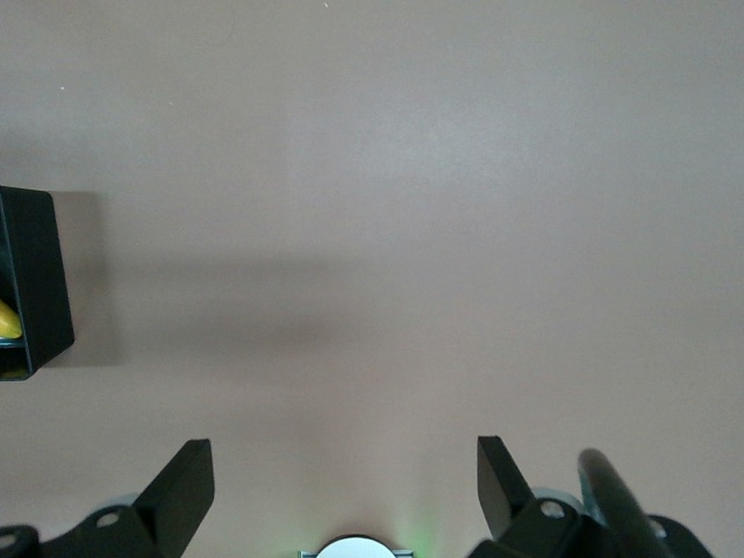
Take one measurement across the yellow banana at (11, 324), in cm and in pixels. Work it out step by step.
Real span: about 3.9 cm
Edge pixels: (11, 308), (11, 337)
Span in pixels = 337 - 308 = 29 px
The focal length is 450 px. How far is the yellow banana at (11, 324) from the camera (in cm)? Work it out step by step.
Distance from the camera = focal length * real span / span in pixels = 450 * 3.9 / 29 = 60.5 cm
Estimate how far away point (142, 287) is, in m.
0.646
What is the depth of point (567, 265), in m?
0.648
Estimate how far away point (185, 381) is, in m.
0.676
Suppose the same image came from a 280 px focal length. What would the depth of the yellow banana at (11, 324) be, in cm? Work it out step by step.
Distance from the camera = focal length * real span / span in pixels = 280 * 3.9 / 29 = 37.7 cm
